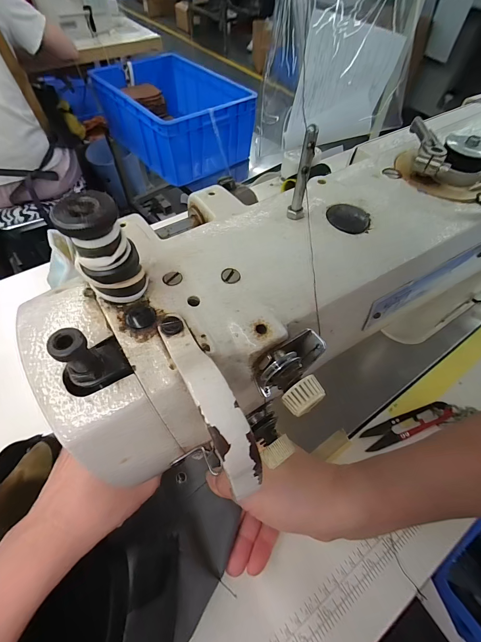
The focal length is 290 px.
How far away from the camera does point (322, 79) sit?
462 millimetres

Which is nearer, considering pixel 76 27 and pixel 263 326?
pixel 263 326

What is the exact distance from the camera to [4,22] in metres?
0.80

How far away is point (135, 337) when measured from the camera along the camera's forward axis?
0.10 metres

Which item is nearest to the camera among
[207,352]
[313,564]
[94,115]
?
[207,352]

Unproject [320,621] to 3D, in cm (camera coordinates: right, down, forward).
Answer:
(6.2, 23.3, 22.2)

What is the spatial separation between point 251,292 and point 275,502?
166 mm

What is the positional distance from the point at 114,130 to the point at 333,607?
5.059 feet

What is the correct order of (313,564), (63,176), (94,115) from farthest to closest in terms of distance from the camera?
1. (94,115)
2. (63,176)
3. (313,564)

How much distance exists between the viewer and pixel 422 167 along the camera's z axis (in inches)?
5.82

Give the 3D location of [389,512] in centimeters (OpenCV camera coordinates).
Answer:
(9.7, 12.4, 18.6)

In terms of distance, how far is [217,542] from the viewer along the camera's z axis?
0.740 feet

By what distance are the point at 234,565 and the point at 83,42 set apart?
179.0 centimetres

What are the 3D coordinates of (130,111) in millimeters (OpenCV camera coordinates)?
(-378, -720, 980)

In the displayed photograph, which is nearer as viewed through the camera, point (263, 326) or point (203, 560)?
point (263, 326)

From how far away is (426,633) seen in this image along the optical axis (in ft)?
1.12

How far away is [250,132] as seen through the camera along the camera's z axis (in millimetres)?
1070

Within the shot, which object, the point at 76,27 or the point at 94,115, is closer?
the point at 76,27

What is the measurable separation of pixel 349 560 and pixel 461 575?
88.6cm

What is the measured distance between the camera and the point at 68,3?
109.3cm

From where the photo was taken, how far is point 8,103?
797 mm

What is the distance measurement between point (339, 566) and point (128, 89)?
157.3 cm
